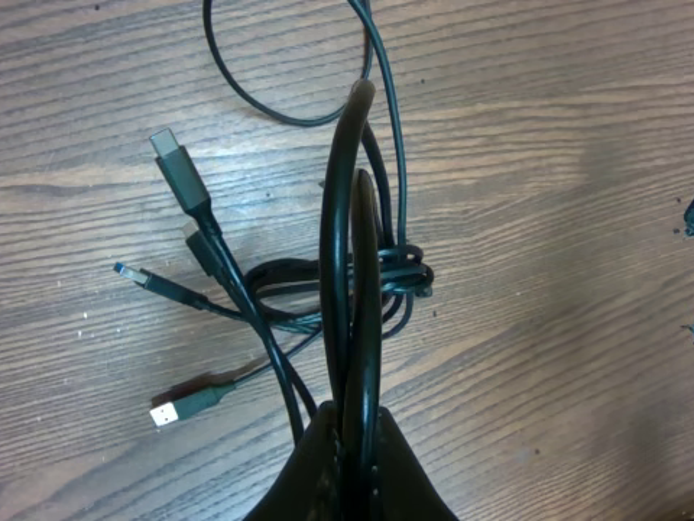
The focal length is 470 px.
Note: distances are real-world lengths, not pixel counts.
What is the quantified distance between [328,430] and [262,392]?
23.3 cm

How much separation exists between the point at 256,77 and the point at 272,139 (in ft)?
0.13

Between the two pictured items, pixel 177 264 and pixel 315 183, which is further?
pixel 315 183

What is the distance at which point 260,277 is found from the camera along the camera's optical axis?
299 mm

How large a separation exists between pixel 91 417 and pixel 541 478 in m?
0.31

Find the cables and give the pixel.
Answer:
[382,275]

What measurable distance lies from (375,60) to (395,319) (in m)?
0.18

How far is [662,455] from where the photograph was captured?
37.7 cm

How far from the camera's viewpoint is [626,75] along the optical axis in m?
0.37

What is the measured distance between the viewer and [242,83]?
297mm

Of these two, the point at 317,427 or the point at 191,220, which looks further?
the point at 191,220

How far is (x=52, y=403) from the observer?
27.0 centimetres

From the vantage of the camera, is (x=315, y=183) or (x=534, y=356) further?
(x=534, y=356)

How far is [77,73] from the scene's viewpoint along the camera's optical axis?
27.4cm

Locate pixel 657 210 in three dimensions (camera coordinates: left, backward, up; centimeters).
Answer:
(-25.6, -37.7, 4.1)

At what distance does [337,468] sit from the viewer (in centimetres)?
7.1

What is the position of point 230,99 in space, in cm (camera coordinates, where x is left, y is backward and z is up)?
(7.2, -29.5, 10.1)

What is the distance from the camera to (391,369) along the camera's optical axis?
320mm
